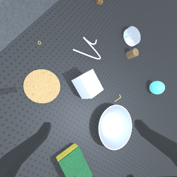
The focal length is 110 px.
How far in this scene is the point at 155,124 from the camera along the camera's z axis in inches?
22.81

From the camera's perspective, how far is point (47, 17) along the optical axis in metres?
0.37

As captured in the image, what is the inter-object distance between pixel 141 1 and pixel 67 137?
2.605 ft

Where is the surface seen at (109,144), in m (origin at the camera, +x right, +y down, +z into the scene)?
(0.075, 0.202, 0.408)

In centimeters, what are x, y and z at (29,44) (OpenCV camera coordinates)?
(-17.7, -13.3, 33.5)

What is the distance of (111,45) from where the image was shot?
1.610 feet

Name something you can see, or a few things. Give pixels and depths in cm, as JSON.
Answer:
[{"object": "cylinder", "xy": [132, 53], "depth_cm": 49.9}, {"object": "hex key", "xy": [118, 98], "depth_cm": 47.3}, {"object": "can", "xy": [132, 36], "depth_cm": 50.9}, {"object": "sponge", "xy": [73, 162], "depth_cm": 32.6}, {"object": "coaster", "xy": [41, 86], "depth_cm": 33.6}, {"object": "bowl", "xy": [115, 127], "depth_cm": 45.0}]

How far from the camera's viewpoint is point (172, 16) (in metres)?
0.79

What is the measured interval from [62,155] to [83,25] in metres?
0.46

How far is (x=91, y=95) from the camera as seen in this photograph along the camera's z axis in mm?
338

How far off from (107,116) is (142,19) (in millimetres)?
569

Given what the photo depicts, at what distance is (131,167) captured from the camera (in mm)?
474

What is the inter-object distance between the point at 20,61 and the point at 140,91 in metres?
0.51

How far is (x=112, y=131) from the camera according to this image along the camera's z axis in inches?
17.43

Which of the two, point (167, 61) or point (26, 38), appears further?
point (167, 61)

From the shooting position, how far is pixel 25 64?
32.5cm

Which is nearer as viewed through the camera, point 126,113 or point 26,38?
point 26,38

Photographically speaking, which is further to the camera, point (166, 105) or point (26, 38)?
point (166, 105)
